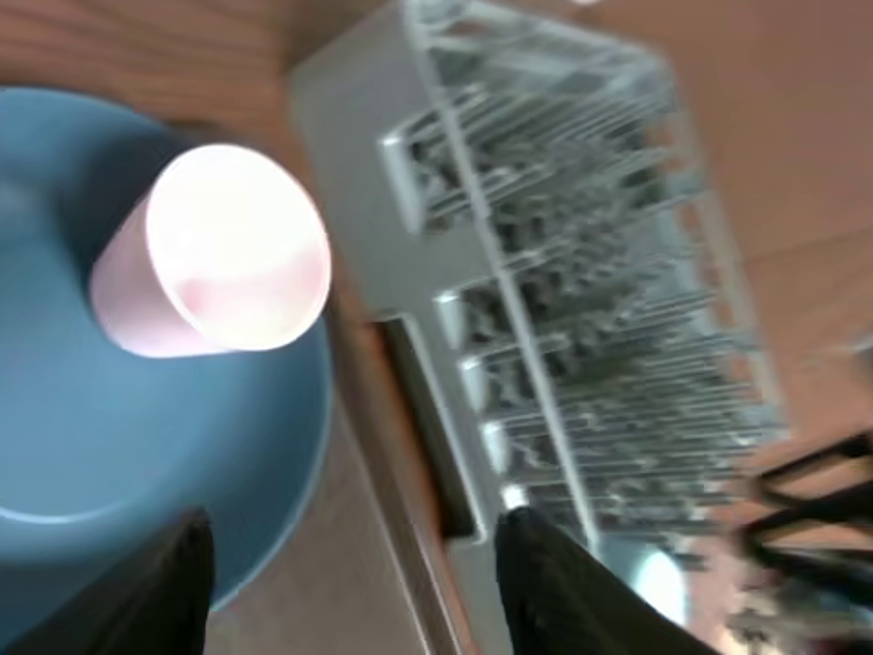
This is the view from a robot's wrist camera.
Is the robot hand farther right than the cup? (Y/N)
Y
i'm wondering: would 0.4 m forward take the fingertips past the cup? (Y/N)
Y
